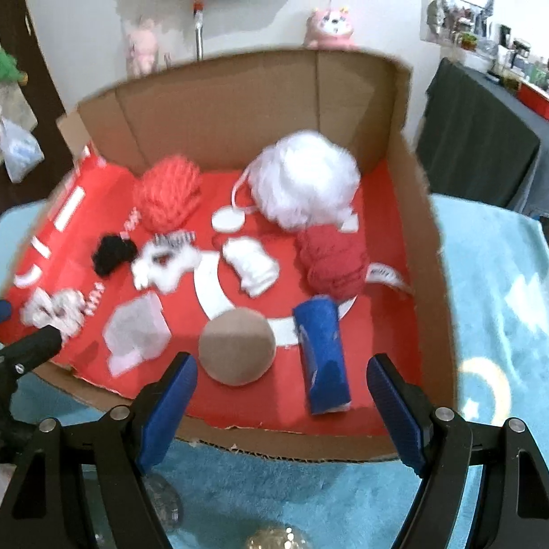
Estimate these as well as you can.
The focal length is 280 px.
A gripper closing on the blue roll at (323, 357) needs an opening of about 0.027 m.
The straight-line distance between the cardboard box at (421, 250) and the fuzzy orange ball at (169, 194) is 0.206 m.
